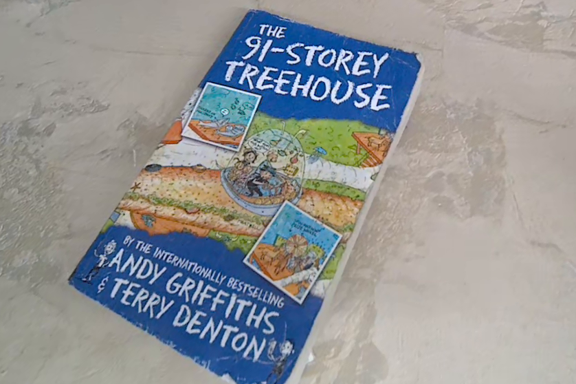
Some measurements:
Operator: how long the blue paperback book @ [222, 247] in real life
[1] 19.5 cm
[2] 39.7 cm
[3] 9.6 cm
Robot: 1
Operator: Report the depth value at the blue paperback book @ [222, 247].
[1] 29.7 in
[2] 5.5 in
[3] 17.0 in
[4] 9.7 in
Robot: 4
